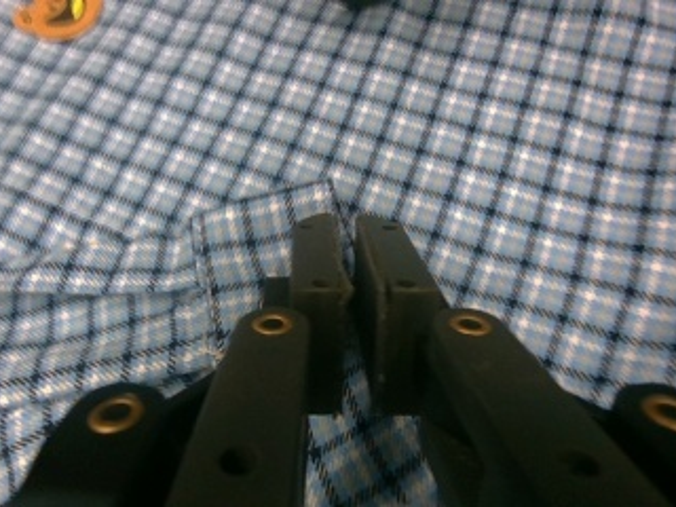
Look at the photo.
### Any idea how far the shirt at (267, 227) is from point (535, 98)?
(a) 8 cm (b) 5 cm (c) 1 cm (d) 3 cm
(a)

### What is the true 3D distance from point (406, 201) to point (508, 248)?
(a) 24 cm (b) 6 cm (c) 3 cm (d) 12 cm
(c)

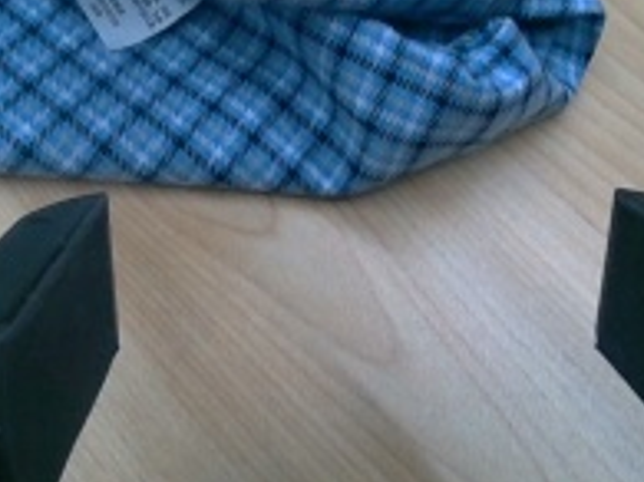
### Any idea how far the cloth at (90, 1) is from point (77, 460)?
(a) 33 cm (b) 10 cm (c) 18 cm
(b)

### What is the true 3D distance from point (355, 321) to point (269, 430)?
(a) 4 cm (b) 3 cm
(b)

